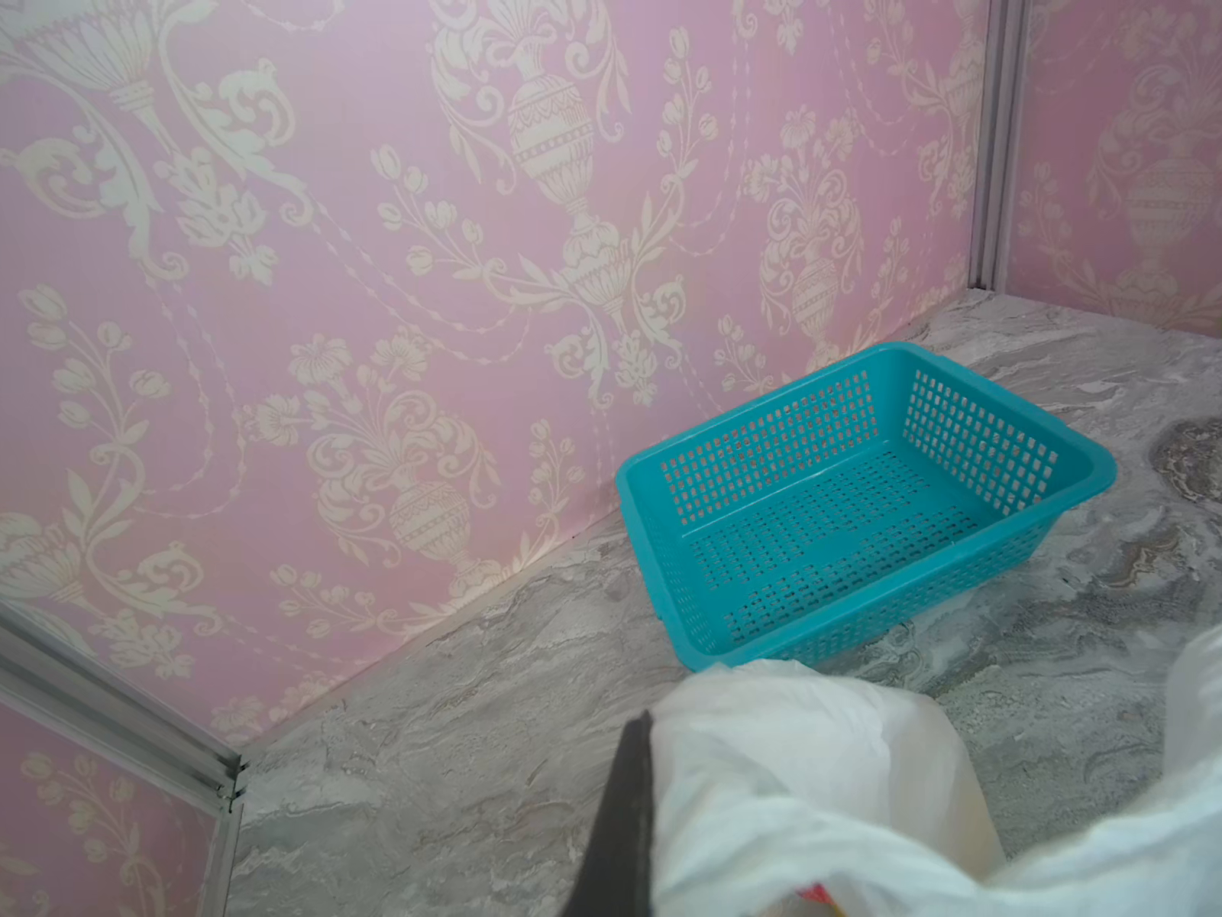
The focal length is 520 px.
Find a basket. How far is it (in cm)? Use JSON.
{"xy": [886, 482], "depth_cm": 57.6}
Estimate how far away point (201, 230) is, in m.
0.41
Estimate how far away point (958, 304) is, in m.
0.80
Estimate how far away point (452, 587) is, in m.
0.64
